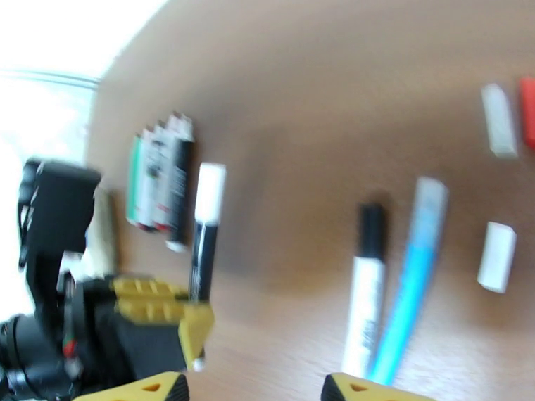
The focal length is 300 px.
If this photo were rotated 180 degrees, would the black cap seen at <372, 232> end up right of centre?
a) yes
b) no
Answer:
b
Suppose a hand presses on the camera-view left side of the blue pen seen at <410, 279> and shoves it sideways; will the blue pen seen at <410, 279> go toward the gripper or away from the gripper?
a) toward the gripper
b) away from the gripper
Answer:
b
After a quarter turn to the right, which edge would the blue pen seen at <410, 279> be closer to, the top or bottom?
a) bottom
b) top
Answer:
a
